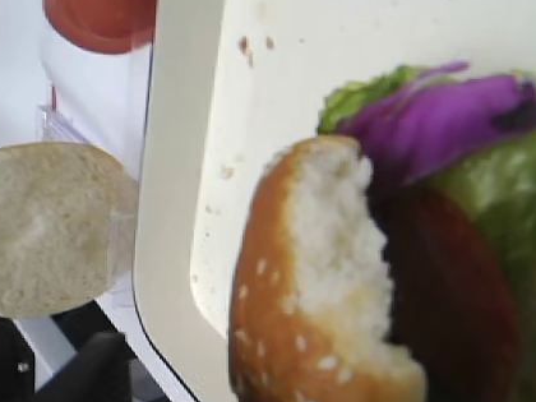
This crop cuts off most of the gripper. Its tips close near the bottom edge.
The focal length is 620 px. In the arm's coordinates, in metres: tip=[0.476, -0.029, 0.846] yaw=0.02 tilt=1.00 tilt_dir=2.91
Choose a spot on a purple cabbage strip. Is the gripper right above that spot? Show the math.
Purple cabbage strip: pixel (426, 126)
Spot straight below the gripper: (479, 317)
Gap right in the image ~ 0.011 m, ignoring height (the point only appears left of the landing spot because of the viewpoint)
Gap up in the image ~ 0.049 m
Image right, in the arm's axes = (cos(yaw), sin(yaw)) = (cos(0.02), sin(0.02)) = (1.000, 0.020)
Image up, in the arm's axes = (-sin(yaw), cos(yaw)) = (-0.020, 1.000)
Move = gap right * image right + gap up * image up = 0.011 * (1.000, 0.020) + 0.049 * (-0.020, 1.000) = (0.010, 0.049) m
Target = tip + move = (0.476, -0.029) + (0.010, 0.049) = (0.486, 0.020) m
Distance to move = sqrt(0.010**2 + 0.049**2) = 0.050 m
Lined up (within 0.02 m)? 0.050 >= 0.02, so no
